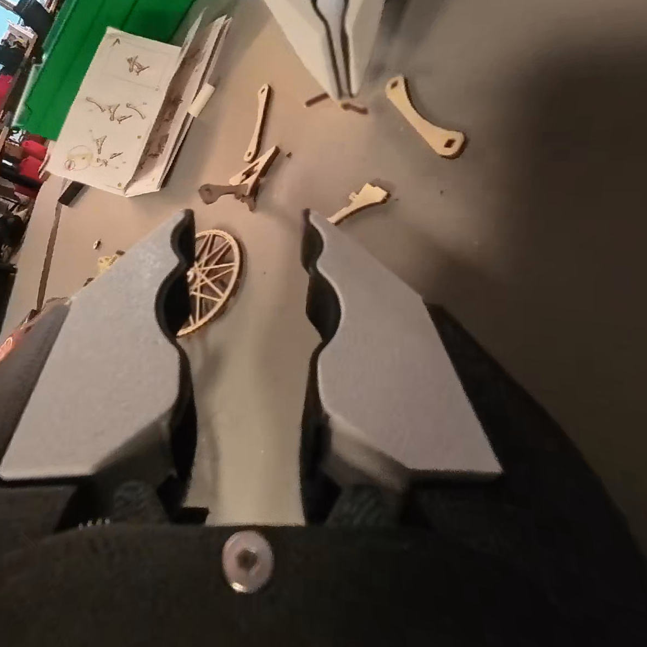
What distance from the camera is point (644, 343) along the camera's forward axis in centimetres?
11.3

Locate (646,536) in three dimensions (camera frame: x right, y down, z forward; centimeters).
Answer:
(6.2, 4.0, 10.6)

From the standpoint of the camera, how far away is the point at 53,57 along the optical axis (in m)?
0.406

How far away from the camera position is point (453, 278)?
14.6 cm

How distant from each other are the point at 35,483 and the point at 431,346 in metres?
0.070

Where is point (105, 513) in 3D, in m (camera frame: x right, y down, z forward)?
(-0.033, 0.028, 0.066)

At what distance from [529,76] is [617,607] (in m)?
0.144

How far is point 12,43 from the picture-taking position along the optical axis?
11.059ft

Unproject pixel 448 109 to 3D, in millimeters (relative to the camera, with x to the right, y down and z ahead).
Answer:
(45, -80, 163)

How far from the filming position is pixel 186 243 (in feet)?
0.382

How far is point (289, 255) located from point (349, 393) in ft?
0.436

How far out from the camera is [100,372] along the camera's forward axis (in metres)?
0.075

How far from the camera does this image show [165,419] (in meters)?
0.070

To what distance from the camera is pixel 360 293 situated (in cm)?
10.1

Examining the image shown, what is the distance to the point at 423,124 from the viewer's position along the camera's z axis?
0.165m

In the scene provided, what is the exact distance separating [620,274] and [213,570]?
113 millimetres
